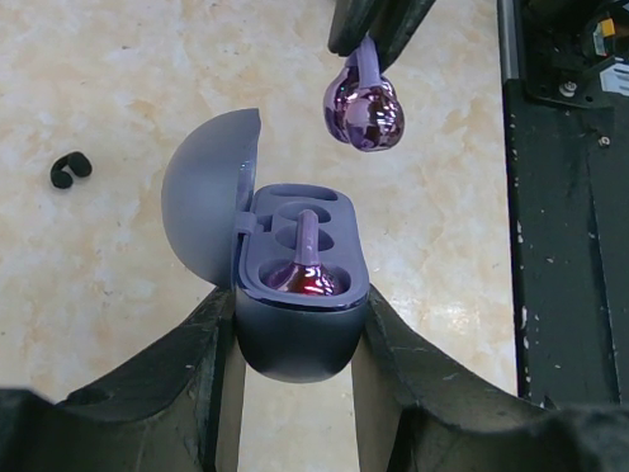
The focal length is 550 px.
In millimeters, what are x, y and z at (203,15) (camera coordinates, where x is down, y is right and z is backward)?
(-177, -89, -433)

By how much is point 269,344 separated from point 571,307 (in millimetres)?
340

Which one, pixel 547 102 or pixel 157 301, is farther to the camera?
pixel 547 102

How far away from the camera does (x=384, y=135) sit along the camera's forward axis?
0.113 metres

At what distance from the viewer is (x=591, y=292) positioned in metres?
0.396

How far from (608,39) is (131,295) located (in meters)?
0.476

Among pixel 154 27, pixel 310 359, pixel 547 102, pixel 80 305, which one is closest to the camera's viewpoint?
pixel 310 359

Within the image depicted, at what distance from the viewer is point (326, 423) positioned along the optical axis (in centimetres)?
32.5

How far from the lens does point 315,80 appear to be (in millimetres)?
428

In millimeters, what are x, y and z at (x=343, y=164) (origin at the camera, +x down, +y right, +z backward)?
(-53, 21, -402)

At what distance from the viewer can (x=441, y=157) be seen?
421 millimetres

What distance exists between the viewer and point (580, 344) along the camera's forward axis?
1.238 ft

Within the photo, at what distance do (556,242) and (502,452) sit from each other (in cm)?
40.3

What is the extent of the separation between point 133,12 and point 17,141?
14.1cm

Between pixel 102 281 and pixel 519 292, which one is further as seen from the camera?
pixel 519 292

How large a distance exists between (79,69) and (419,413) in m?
0.399

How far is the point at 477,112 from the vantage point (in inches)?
17.58

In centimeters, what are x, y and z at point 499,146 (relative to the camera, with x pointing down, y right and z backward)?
(-7.1, 14.6, -43.7)

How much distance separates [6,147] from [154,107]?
3.99 inches

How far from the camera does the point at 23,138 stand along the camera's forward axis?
36.0 centimetres

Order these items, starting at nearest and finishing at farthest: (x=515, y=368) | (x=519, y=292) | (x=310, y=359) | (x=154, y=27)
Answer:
(x=310, y=359) < (x=515, y=368) < (x=519, y=292) < (x=154, y=27)

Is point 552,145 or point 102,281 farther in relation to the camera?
point 552,145

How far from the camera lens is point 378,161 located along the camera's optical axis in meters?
0.408
